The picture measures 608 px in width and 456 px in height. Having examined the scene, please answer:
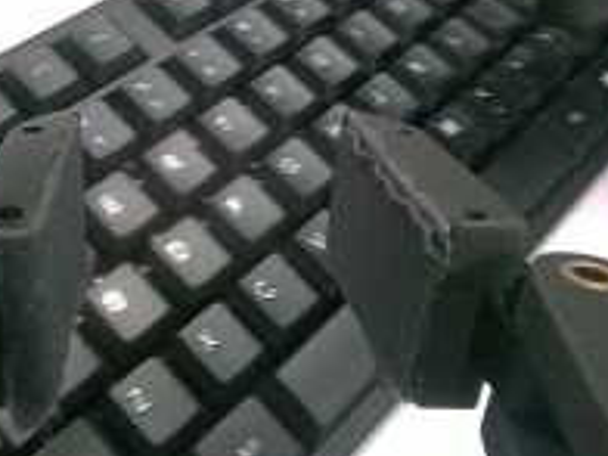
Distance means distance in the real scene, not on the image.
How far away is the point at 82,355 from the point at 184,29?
0.10 metres

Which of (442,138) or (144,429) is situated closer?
(144,429)

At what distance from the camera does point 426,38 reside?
21.4 centimetres

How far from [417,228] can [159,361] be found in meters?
0.07

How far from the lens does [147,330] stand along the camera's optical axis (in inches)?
5.36

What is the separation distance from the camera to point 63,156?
9.1cm

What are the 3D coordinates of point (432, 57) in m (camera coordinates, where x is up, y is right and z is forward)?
(0.049, 0.035, 0.204)

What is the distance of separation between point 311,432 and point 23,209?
86 mm

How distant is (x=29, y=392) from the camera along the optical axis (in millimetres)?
80

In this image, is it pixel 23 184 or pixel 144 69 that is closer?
pixel 23 184

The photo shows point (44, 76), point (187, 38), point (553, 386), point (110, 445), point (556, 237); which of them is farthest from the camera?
point (556, 237)

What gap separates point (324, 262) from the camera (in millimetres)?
159

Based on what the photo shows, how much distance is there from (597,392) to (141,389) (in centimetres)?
8.7

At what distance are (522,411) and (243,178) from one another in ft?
0.31

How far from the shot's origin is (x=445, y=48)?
0.21m

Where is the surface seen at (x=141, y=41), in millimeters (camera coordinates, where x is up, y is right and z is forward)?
(50, -44, 177)

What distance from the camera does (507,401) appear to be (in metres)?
0.08

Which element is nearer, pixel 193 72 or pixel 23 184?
pixel 23 184

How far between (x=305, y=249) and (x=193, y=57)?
0.197ft

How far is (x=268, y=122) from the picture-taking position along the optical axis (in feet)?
0.58

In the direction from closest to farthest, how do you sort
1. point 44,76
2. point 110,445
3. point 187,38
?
point 110,445, point 44,76, point 187,38

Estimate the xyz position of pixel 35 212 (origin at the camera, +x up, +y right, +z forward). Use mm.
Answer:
(2, -32, 76)

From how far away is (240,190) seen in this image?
0.16 m
